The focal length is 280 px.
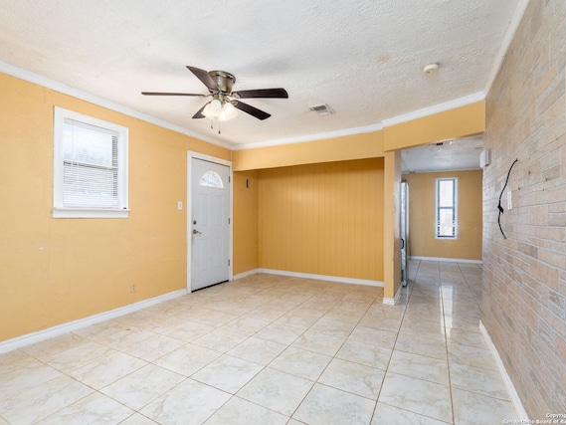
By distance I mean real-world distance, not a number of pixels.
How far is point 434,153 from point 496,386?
4.61 m

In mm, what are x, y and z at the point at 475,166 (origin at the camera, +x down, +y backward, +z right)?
(-1110, -6987, 4662)

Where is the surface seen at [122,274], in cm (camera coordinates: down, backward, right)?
(76, -331, -197)

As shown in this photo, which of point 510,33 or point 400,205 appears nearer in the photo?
point 510,33

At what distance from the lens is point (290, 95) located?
9.86ft

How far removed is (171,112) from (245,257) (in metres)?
3.11

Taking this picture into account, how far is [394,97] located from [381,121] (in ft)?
2.59

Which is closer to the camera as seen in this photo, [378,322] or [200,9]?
[200,9]

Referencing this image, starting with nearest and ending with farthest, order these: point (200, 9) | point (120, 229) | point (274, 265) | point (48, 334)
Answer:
point (200, 9), point (48, 334), point (120, 229), point (274, 265)

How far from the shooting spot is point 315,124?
13.1 feet

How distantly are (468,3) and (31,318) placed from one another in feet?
13.9

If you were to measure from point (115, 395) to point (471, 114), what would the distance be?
4.08 meters

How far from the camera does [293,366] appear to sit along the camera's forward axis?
2.26 meters

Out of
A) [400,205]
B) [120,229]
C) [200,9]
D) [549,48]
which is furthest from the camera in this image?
[400,205]

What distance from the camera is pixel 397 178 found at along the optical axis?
161 inches

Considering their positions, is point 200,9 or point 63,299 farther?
point 63,299

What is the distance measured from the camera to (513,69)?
1985 mm

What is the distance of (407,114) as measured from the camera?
11.7ft

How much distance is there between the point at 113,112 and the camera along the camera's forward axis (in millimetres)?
3215

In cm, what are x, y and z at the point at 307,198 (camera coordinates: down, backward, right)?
(-27, -553, 48)

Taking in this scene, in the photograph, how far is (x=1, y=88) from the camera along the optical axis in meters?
2.32

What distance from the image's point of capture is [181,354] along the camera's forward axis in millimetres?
2393

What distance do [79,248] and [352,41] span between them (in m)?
3.27
